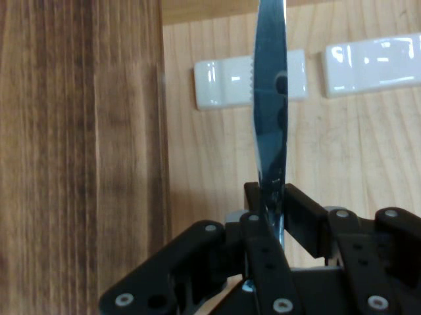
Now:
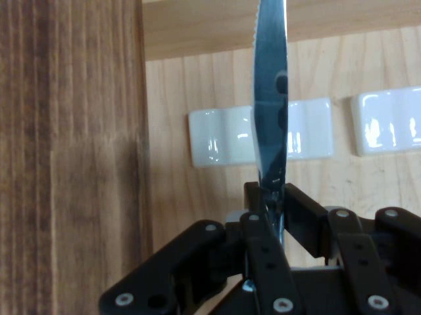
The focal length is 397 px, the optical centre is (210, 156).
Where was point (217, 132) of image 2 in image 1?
[216, 79]
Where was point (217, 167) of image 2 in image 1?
[216, 109]
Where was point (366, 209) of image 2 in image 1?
[331, 139]
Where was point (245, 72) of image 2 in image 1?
[238, 34]
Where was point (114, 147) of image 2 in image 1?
[140, 71]
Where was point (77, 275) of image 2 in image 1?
[113, 161]
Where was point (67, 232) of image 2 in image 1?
[106, 131]
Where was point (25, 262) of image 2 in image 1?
[75, 153]
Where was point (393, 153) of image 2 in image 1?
[353, 95]
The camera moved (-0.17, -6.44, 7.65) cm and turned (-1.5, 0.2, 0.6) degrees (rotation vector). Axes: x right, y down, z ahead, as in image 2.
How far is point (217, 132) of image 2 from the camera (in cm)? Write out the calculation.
Same point in image 1: (216, 79)
Lens distortion: small
Without the rotation = (216, 79) rotated by (1.5, -0.2, -0.6) degrees = (214, 68)
Parallax in y = 68 - 132 = -64 px
Pixels from centre = 68 - 156 = -88 px
Depth = (focal length * move down - pixels from centre * move ahead) / parallax = (397 * (-6.44) - (-88) * 7.65) / (-64) = (-2556.68 - (-673.2)) / (-64) = -1883.48 / (-64) = 29.4 cm
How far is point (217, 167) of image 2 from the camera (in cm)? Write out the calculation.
Same point in image 1: (216, 109)
Lens distortion: small
Without the rotation = (216, 109) rotated by (1.5, -0.2, -0.6) degrees = (214, 98)
Parallax in y = 98 - 167 = -69 px
Pixels from centre = 98 - 156 = -58 px
Depth = (focal length * move down - pixels from centre * move ahead) / parallax = (397 * (-6.44) - (-58) * 7.65) / (-69) = (-2556.68 - (-443.7)) / (-69) = -2112.98 / (-69) = 30.6 cm
